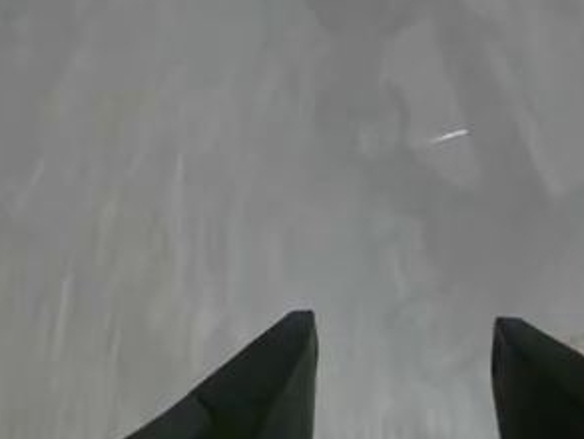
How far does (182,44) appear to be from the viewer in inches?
11.28

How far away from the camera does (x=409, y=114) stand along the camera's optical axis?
0.231 m

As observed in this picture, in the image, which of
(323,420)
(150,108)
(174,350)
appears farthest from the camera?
(150,108)

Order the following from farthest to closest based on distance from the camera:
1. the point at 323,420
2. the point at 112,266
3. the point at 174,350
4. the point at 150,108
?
the point at 150,108
the point at 112,266
the point at 174,350
the point at 323,420

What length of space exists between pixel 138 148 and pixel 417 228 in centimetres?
11.8

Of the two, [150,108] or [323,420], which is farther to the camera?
[150,108]

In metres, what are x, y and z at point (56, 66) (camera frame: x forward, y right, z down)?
(0.303, -0.105, -0.069)

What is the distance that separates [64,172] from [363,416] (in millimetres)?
157

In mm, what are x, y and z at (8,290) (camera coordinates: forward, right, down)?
(241, -101, 26)

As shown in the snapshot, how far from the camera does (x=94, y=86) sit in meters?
0.288

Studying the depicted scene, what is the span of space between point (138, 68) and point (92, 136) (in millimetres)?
38

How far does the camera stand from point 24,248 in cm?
25.0

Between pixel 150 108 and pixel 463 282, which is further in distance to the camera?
pixel 150 108

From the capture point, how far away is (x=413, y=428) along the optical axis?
174 millimetres

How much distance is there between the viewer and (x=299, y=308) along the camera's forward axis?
0.666 feet

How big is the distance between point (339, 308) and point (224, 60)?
0.127m

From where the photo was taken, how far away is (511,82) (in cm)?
22.6

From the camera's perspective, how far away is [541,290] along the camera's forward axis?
0.183 meters

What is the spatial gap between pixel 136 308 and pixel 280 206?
59mm

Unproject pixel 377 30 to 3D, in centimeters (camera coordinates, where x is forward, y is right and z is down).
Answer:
(25.8, 3.5, -7.5)

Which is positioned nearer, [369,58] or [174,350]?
[174,350]

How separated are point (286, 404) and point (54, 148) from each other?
226 mm

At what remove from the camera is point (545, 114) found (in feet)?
0.704
